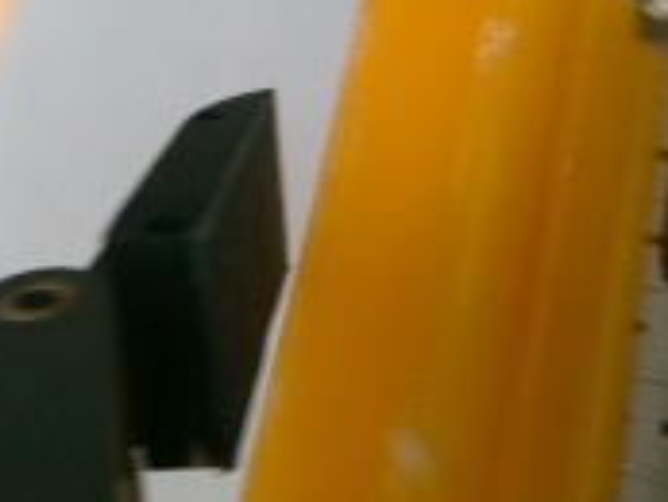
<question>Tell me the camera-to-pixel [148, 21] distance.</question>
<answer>approx. 233 mm</answer>
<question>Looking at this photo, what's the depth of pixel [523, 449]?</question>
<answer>approx. 115 mm</answer>
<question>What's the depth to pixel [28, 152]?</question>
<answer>approx. 237 mm</answer>
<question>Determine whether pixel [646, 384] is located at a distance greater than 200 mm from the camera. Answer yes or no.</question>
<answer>no</answer>
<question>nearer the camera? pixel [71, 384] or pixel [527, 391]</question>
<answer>pixel [71, 384]</answer>
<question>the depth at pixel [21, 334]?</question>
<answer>approx. 72 mm</answer>
